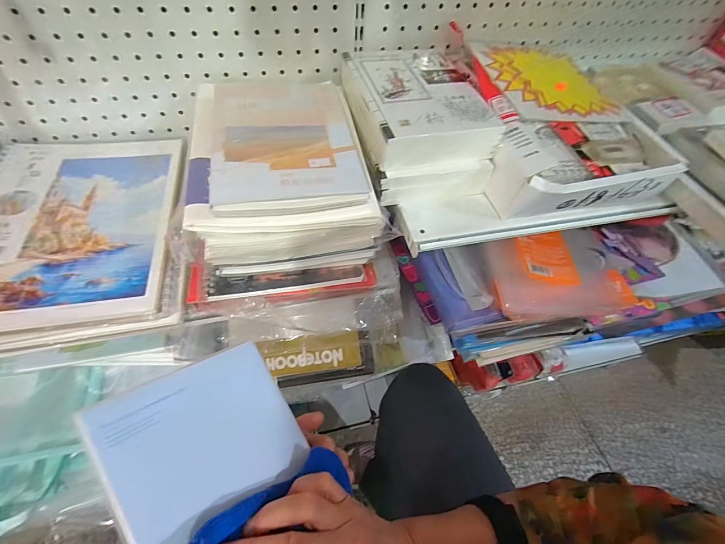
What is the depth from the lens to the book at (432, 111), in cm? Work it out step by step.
Edges: (353, 117), (499, 118)
Physical size across the view ≈ 18.4 cm
Apparent size = √((499 − 353)² + (118 − 117)²) = 146 px
Focal length ≈ 340 px
Depth = focal length × physical size ÷ apparent size = 340 × 18.4 ÷ 146 = 42.8 cm
